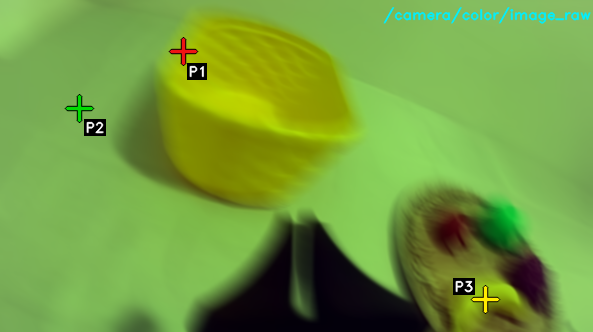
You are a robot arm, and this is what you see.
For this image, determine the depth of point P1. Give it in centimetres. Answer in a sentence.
The distance between the camera and point P1 comes out to 35.4 cm.
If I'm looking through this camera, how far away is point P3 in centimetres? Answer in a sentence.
The distance between the lens and point P3 is 33.4 cm.
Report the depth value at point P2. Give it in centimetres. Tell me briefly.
Point P2 lies at roughly 37.9 cm from the camera.
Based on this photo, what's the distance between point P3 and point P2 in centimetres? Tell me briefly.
Straight-line distance, point P3 to point P2: 56.0 cm.
